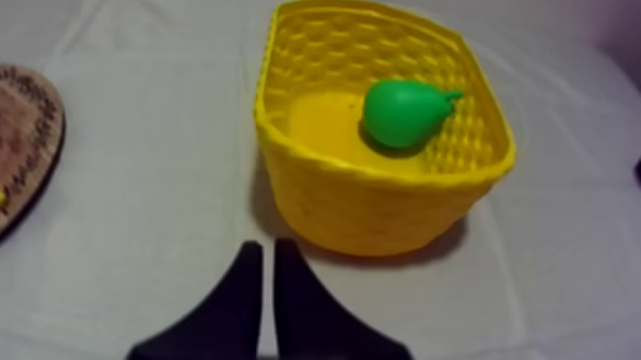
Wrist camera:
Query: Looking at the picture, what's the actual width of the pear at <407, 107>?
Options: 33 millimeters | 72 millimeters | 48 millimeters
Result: 72 millimeters
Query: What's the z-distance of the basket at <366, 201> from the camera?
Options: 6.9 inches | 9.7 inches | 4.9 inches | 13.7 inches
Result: 9.7 inches
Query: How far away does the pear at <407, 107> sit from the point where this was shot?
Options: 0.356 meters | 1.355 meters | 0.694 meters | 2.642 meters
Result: 0.356 meters
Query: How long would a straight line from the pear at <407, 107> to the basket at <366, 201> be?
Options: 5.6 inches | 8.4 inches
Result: 5.6 inches
